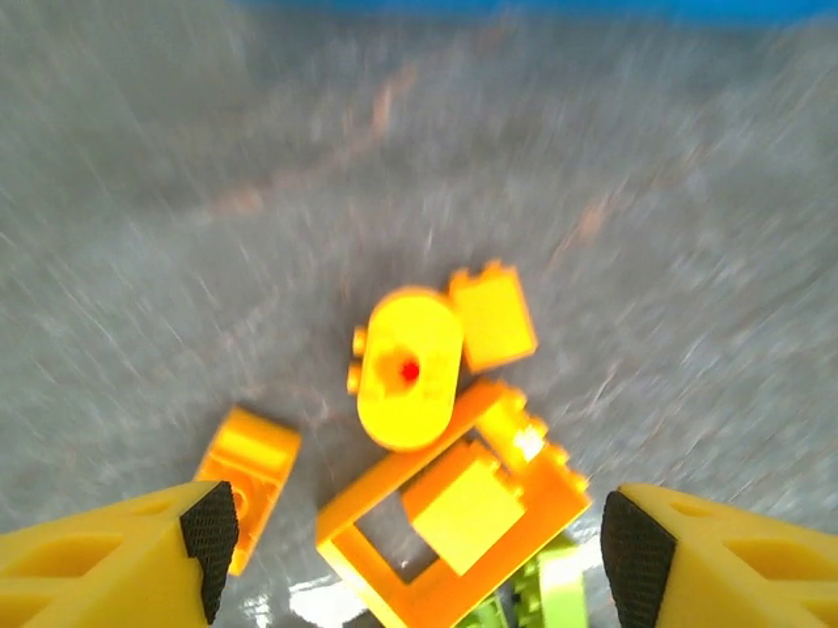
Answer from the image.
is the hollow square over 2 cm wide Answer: Yes.
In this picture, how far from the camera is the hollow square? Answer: ~20.7 cm.
